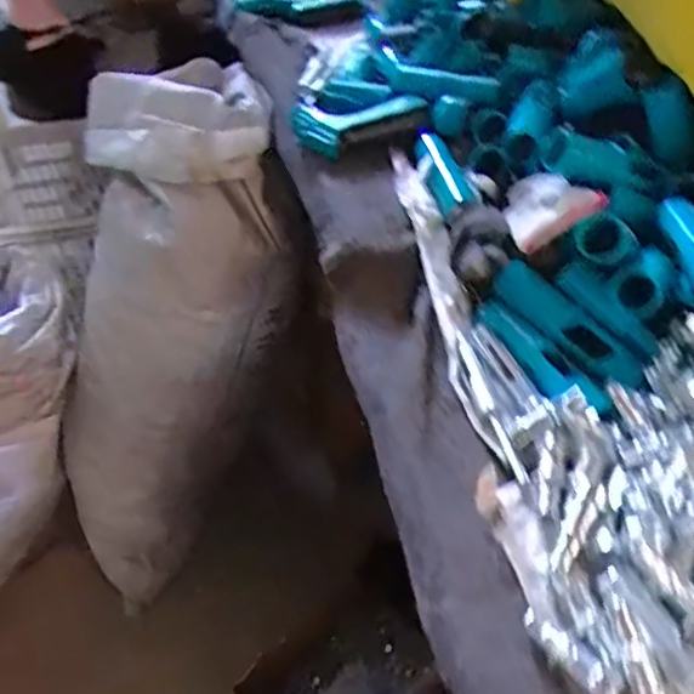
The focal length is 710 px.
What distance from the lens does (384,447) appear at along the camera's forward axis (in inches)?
19.36

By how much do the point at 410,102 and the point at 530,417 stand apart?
434mm

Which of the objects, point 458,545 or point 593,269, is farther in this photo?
point 593,269

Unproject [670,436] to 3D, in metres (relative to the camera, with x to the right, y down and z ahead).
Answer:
(0.194, 0.054, 0.429)

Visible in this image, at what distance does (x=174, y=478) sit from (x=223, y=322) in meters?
0.248

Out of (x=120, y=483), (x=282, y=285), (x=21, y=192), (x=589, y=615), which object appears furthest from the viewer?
(x=21, y=192)

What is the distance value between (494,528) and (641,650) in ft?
0.341

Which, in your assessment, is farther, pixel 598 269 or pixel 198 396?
pixel 198 396

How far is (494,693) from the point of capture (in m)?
0.355

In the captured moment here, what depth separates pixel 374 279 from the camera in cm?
58.6

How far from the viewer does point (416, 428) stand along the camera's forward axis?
0.491 m

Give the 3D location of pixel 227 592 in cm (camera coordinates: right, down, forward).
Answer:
(-16.1, 33.1, 96.1)

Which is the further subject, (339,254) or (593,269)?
(339,254)

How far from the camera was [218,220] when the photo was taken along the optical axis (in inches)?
28.82

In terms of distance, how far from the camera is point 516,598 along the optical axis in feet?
1.276

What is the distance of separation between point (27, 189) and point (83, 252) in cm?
46.5

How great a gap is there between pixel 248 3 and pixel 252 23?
0.054 metres

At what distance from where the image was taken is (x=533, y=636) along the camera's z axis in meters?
0.361

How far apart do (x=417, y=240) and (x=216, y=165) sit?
9.83 inches

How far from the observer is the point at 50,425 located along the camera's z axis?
922mm

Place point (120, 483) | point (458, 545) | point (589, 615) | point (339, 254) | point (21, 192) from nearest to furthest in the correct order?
point (589, 615)
point (458, 545)
point (339, 254)
point (120, 483)
point (21, 192)

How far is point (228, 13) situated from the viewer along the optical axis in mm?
1190

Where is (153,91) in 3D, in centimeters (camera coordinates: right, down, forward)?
(-21.1, -27.9, 78.0)
